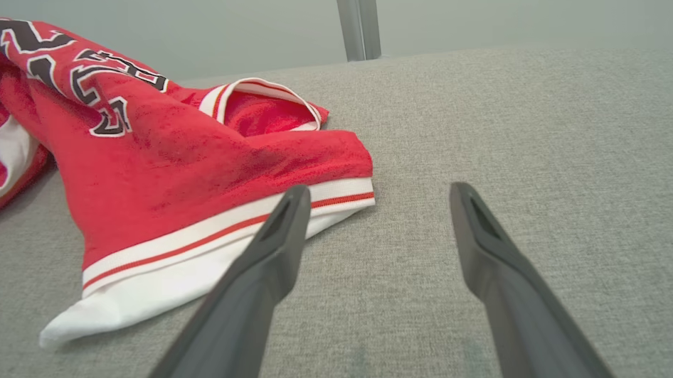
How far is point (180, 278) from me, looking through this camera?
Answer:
194 millimeters
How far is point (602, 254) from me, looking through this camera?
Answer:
165 millimeters
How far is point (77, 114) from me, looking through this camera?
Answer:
253 millimeters
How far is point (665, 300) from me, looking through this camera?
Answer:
144 millimeters
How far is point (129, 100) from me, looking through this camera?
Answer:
214 millimeters
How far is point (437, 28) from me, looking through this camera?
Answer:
665 millimeters
